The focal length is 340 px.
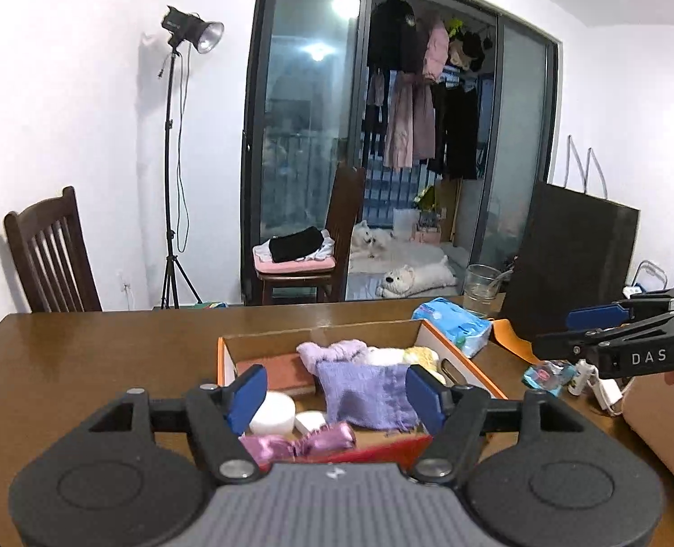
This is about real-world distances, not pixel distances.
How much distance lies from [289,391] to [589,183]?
2.829 meters

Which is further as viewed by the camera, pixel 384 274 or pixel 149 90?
pixel 384 274

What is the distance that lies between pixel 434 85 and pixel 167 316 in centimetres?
328.1

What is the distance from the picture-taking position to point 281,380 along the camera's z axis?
424 millimetres

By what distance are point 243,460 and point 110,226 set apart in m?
1.554

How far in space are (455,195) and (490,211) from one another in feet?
4.142

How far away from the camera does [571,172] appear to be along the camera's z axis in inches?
84.64

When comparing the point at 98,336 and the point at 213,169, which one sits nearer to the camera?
the point at 98,336

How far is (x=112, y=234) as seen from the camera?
127.2 cm

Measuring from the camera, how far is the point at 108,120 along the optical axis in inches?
42.71

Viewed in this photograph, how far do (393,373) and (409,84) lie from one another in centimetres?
311.8

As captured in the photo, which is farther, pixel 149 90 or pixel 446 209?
pixel 446 209

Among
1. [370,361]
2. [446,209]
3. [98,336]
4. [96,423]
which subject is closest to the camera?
[96,423]

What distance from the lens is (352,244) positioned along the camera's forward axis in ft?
10.486

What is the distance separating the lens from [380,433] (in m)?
0.387

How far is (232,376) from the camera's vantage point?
1.348 ft

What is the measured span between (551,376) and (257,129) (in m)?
1.784

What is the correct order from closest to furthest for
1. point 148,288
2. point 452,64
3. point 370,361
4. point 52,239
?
point 370,361 → point 52,239 → point 148,288 → point 452,64

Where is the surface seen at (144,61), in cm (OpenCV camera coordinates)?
(-100.9, -113.8, 130.1)

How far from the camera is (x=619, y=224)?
418 mm

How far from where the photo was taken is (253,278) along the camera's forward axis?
1.962 metres

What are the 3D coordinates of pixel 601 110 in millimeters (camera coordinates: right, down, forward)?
(2135, -1363, 1851)

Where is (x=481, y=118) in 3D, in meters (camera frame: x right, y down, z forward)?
(1.467, -1.608, 2.960)
